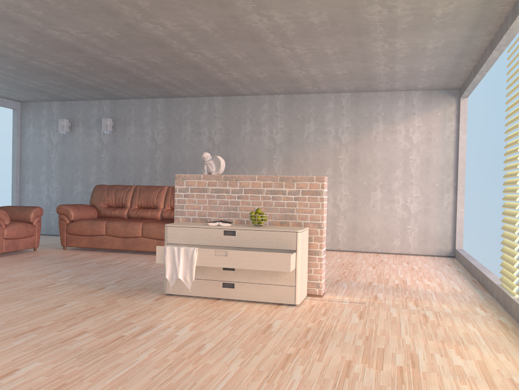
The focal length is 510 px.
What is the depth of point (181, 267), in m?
4.11
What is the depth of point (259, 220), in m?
4.37
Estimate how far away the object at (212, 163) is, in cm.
486.4
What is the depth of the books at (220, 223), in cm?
445.5
